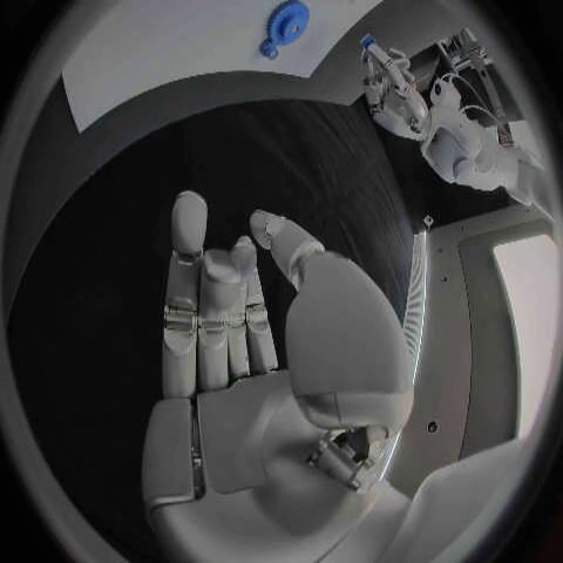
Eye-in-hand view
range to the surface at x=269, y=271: 667 millimetres.
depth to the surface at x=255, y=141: 656 millimetres.
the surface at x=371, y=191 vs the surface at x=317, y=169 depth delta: 393 millimetres.
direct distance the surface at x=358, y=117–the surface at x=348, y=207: 1242 millimetres.
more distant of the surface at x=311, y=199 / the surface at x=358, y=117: The surface at x=358, y=117.
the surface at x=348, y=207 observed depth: 1038 millimetres.
